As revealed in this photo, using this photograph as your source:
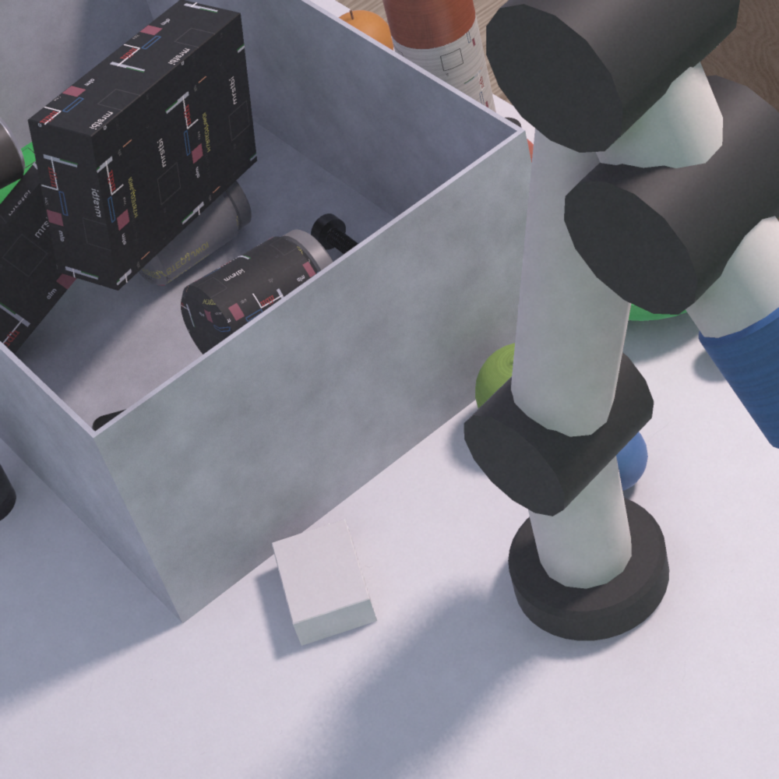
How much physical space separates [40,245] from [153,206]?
13.2cm

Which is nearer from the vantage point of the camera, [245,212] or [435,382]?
[435,382]

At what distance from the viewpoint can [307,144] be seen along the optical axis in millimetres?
1776

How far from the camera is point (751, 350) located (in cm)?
99.8

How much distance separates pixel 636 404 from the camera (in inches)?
49.47

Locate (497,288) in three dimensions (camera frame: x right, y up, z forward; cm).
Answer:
(8.5, 7.9, 149.4)

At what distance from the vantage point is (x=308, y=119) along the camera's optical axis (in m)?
1.738

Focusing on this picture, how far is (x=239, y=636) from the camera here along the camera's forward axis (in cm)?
143.4

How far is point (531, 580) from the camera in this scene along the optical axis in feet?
4.497

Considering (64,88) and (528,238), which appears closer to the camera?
(528,238)

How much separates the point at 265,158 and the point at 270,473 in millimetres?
472

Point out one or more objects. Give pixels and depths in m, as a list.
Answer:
- box (323, 582): 1.416 m

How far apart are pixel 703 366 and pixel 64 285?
1.834 ft

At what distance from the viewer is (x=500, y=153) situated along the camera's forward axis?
4.647ft

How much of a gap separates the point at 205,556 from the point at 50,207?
32.1 cm

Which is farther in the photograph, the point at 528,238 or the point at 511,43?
the point at 528,238

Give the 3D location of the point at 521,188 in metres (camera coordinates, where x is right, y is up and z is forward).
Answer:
(0.101, 0.154, 1.452)

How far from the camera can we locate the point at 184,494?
1.382 metres
